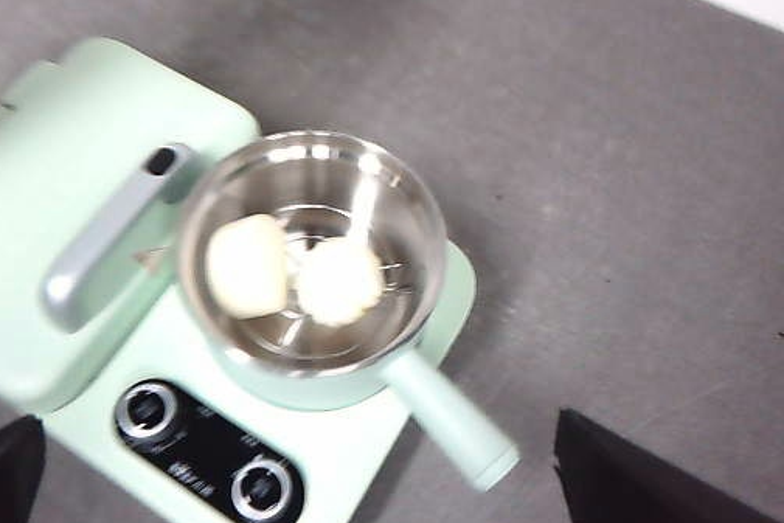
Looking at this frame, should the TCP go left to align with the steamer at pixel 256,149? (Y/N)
Y
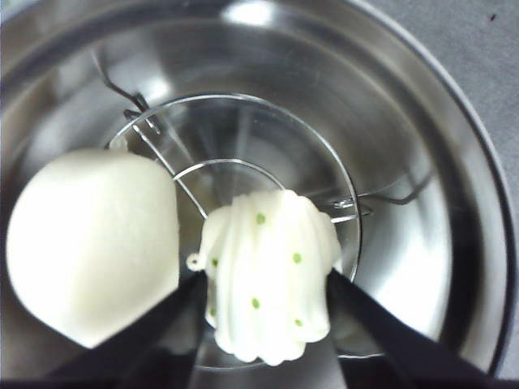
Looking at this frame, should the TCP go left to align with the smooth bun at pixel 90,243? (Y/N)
Y
